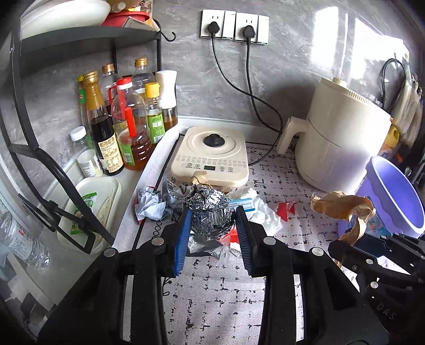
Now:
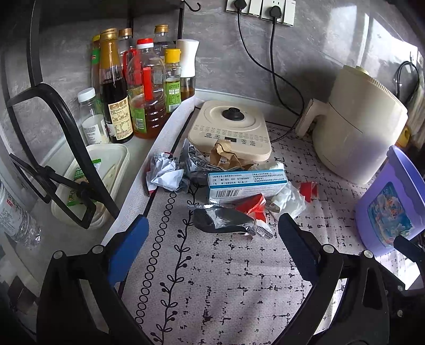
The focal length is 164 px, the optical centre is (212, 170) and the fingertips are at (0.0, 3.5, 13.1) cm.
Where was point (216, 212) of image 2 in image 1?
[193, 238]
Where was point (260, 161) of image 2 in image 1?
[238, 186]
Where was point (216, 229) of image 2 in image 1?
[192, 253]
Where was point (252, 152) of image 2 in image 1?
[229, 179]
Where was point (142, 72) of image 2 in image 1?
[124, 112]
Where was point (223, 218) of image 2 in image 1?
[200, 243]
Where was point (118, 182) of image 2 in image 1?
[112, 213]
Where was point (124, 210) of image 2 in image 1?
[118, 237]
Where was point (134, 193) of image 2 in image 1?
[126, 222]
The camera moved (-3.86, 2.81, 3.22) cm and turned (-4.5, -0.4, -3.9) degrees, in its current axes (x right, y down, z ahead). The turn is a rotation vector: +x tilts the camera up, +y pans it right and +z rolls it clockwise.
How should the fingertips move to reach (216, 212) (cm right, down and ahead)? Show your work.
In image 1: (193, 238)
Lens distortion: too large to triangulate
Depth by eye ≈ 18.4 cm
Right of the camera ≈ 0.5 cm
Down from the camera ≈ 4.9 cm
From the fingertips = (right, down, depth) - fingertips = (0.5, 4.9, 18.4) - (0.0, 3.5, 13.1) = (0.5, 1.4, 5.3) cm
Would the fingertips close on that exact spot? no
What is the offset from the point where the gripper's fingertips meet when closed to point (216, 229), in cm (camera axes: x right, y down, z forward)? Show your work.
In image 1: (192, 253)
Lens distortion: too large to triangulate
Depth by eye ≈ 17.2 cm
Right of the camera ≈ 0.4 cm
Down from the camera ≈ 6.5 cm
From the fingertips = (right, down, depth) - fingertips = (0.4, 6.5, 17.2) - (0.0, 3.5, 13.1) = (0.4, 3.0, 4.1) cm
Would the fingertips close on that exact spot? no
